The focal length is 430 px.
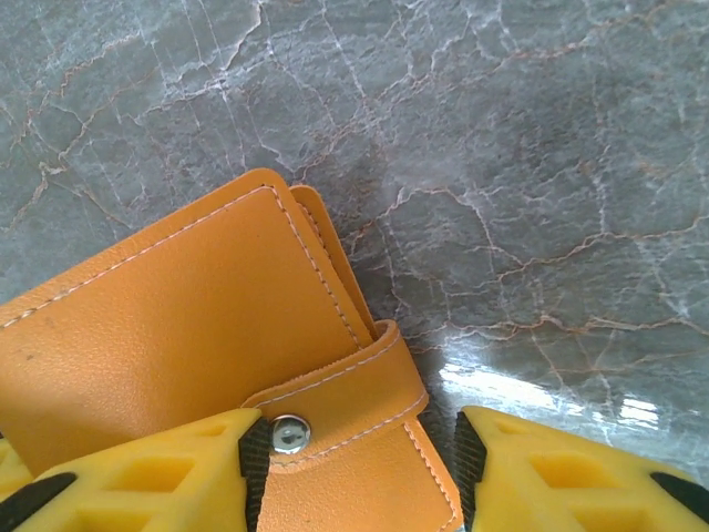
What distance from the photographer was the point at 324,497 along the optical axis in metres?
0.102

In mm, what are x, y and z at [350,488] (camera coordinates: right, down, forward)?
(-2, 54, 102)

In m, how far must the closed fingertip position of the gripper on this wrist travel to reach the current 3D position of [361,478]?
0.018

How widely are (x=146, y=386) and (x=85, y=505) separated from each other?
37 millimetres

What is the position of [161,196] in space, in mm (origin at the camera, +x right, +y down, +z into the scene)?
(-63, -21, 137)

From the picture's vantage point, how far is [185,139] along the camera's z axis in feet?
0.417

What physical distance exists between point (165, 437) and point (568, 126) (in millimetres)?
97

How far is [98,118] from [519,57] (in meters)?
0.128

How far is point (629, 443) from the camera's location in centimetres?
9.9

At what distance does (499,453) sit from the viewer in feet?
0.227

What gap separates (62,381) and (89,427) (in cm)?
1.2

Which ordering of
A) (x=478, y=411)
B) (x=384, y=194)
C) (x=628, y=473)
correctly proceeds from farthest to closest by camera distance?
(x=384, y=194)
(x=478, y=411)
(x=628, y=473)

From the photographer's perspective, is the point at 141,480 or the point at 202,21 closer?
the point at 141,480

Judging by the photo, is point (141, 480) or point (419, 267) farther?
point (419, 267)

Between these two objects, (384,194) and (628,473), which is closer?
(628,473)

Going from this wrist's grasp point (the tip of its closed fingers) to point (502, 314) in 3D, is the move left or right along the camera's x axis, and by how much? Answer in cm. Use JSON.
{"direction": "right", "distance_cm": 3.4}

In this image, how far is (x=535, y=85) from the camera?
0.290 feet

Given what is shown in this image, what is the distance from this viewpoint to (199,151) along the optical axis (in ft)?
0.414

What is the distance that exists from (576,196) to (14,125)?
0.186 meters

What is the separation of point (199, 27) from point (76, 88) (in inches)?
2.14

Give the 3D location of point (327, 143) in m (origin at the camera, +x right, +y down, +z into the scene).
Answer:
(-0.008, -0.030, 0.110)

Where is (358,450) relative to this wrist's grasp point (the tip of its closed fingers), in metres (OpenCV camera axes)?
(-0.001, 0.008, 0.007)

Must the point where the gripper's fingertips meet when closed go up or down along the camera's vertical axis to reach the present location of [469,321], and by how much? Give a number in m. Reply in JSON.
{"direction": "up", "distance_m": 0.020}

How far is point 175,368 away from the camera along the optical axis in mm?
91

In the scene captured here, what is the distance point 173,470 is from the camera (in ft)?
0.232

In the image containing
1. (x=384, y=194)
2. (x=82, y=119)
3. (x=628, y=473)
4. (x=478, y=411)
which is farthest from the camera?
(x=82, y=119)

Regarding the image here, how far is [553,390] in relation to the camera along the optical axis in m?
0.103
